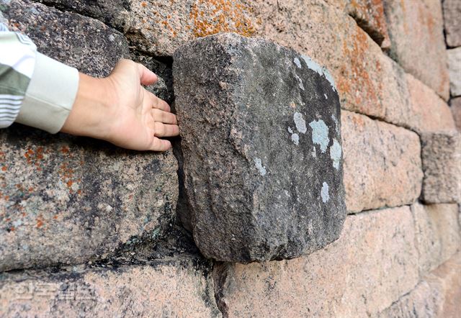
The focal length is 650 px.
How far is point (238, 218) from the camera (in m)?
1.127
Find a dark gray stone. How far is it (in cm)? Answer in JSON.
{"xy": [259, 148], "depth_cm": 113.7}
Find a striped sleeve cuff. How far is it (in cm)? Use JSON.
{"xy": [49, 95], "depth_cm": 97.8}
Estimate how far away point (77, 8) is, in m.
1.109
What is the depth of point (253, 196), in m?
1.112
